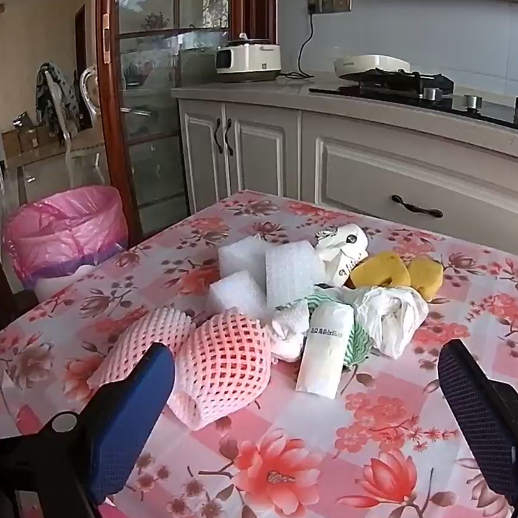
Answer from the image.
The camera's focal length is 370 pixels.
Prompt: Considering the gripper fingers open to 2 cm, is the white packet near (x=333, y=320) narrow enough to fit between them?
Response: No.

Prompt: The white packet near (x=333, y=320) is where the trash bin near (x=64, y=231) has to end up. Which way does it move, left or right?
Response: right

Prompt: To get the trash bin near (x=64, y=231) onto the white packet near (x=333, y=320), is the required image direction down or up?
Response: down

